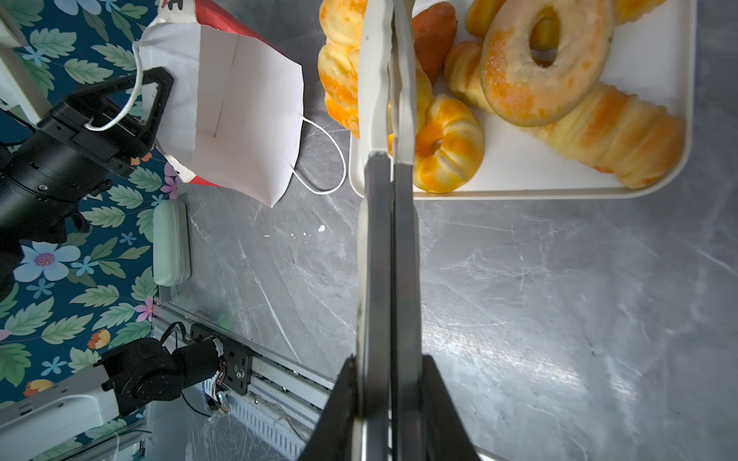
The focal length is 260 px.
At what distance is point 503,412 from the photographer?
24.7 centimetres

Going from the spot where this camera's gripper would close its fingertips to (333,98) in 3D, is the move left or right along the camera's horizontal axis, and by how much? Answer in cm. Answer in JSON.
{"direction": "left", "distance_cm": 3.1}

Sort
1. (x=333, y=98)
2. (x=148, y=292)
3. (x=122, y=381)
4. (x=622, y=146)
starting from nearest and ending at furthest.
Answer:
(x=333, y=98) → (x=622, y=146) → (x=122, y=381) → (x=148, y=292)

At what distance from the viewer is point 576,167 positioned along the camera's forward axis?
22.4cm

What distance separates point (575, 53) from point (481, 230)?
14.9cm

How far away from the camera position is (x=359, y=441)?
62 mm

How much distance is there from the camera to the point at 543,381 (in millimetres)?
232

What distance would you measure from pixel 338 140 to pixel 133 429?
2.709 feet

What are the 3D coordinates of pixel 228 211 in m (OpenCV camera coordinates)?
(-0.308, -0.022, 0.505)

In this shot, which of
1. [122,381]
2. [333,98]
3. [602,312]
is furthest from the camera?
[122,381]

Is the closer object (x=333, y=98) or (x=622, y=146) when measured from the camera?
(x=333, y=98)

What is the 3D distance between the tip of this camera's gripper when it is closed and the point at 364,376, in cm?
2.7

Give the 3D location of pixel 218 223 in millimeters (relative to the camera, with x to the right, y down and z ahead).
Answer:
(-341, 1, 523)

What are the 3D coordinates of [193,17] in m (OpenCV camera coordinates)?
(-0.224, -0.222, 0.298)

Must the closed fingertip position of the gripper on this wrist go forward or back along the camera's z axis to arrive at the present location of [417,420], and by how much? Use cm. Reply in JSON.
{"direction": "back", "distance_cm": 2.8}

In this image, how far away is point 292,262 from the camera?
0.406 meters

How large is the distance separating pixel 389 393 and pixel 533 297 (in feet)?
0.709

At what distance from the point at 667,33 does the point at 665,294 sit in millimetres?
189

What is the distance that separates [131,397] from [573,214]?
0.573 m

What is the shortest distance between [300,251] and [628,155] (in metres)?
0.383

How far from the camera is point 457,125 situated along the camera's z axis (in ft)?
0.764

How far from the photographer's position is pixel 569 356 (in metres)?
0.223

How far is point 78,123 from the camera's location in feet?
0.753

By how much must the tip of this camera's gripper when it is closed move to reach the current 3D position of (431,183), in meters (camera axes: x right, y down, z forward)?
(0.045, -0.086, 0.154)

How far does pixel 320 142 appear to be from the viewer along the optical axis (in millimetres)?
385

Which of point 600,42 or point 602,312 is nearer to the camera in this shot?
point 600,42

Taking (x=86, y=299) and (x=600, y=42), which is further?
(x=86, y=299)
